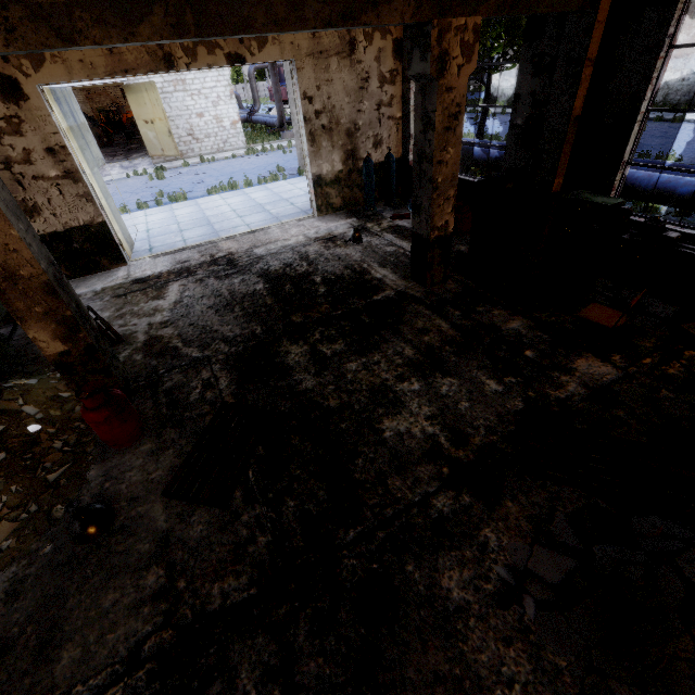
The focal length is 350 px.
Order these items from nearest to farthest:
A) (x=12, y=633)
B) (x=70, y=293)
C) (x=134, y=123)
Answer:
(x=12, y=633) < (x=70, y=293) < (x=134, y=123)

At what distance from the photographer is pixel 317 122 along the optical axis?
9.64 meters

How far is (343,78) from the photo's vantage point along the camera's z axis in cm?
938

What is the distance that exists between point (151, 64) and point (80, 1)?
573cm

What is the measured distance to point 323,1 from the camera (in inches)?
153

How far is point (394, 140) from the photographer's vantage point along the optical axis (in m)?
10.9

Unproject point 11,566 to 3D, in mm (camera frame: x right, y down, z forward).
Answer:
(-3332, 2169, 3445)

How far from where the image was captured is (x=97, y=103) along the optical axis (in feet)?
194

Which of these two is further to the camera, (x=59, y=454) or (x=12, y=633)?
(x=59, y=454)

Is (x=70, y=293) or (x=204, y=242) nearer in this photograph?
(x=70, y=293)

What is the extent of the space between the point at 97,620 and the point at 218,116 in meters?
28.4

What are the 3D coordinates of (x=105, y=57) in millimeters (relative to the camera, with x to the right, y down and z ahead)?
(-5003, -6015, 7195)

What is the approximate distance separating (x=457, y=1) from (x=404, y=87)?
20.8 feet

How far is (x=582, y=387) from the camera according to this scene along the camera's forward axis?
4570 mm

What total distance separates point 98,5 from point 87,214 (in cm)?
660

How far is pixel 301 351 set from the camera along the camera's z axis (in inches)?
225

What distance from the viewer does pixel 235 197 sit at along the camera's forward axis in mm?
14406

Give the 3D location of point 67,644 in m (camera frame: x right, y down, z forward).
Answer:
(-2.34, 2.48, 2.90)

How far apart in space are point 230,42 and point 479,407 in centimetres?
956

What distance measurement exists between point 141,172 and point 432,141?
22402 millimetres

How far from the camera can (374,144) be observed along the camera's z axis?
35.1 ft

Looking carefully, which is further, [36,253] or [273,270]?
[273,270]

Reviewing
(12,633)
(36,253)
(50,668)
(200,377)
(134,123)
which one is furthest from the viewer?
(134,123)
